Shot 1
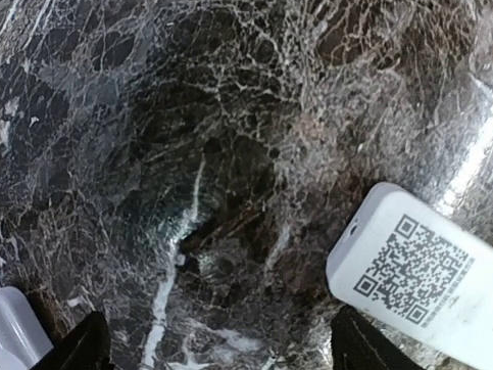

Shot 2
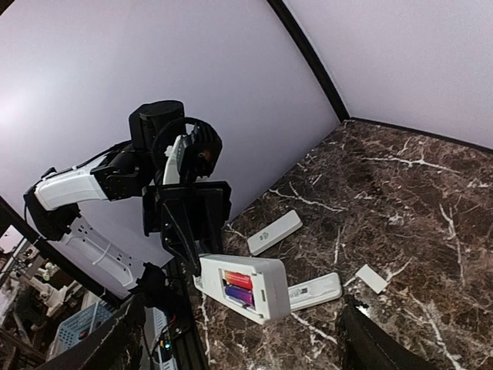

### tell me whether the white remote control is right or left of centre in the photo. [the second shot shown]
right

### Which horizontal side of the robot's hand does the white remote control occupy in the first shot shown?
right

